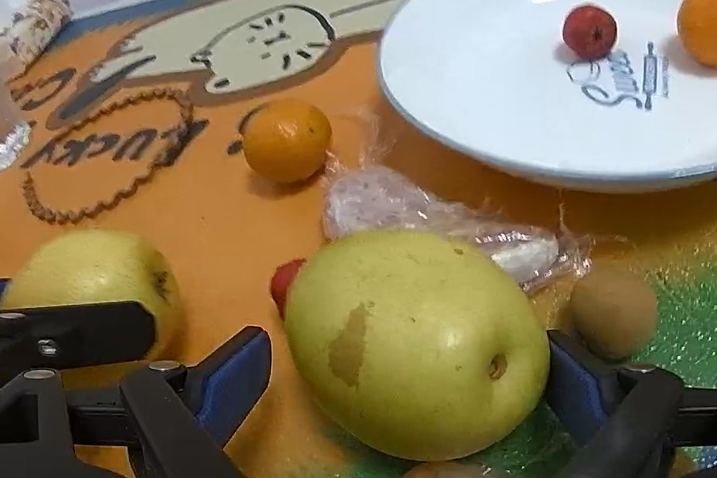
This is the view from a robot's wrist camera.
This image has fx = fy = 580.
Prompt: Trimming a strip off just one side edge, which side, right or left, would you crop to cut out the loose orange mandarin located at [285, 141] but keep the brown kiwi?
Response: left

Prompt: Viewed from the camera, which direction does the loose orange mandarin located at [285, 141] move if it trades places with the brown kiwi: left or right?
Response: right

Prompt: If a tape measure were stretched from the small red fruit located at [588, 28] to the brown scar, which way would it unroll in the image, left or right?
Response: left

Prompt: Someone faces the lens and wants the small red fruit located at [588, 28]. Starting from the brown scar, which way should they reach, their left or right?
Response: left

